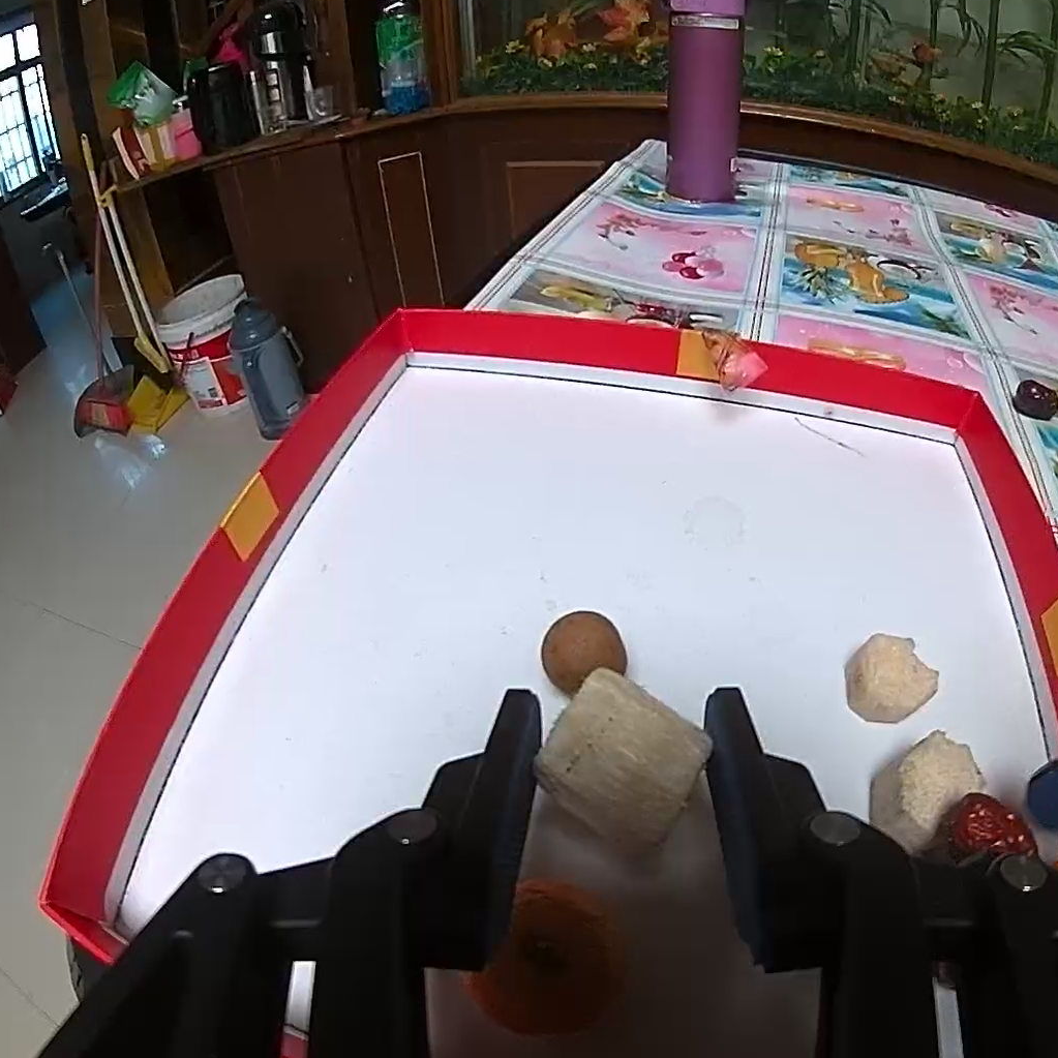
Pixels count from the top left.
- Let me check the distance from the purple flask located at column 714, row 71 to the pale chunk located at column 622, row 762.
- That's roughly 51.7 cm.
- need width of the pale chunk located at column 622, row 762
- roughly 2.7 cm
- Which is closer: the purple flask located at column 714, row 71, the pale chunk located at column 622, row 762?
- The pale chunk is nearer.
